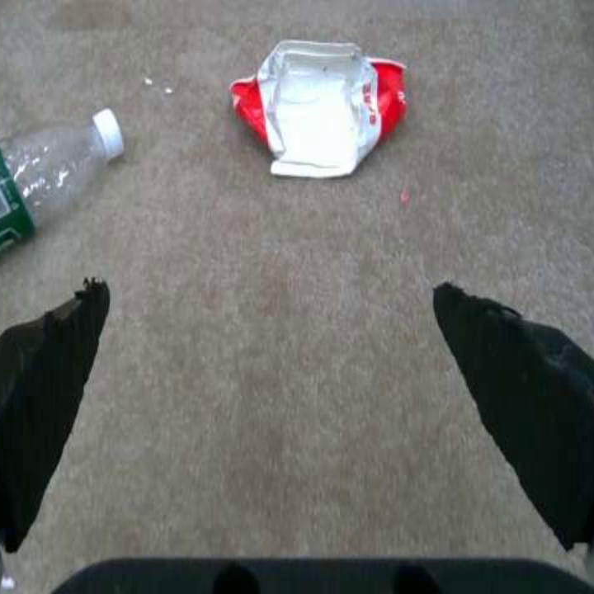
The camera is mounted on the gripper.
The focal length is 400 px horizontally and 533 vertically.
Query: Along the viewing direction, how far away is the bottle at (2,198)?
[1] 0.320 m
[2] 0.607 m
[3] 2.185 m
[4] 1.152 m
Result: 1
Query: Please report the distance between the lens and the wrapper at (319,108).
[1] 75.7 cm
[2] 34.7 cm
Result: 2
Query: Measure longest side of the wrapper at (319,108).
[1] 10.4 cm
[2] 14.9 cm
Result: 2
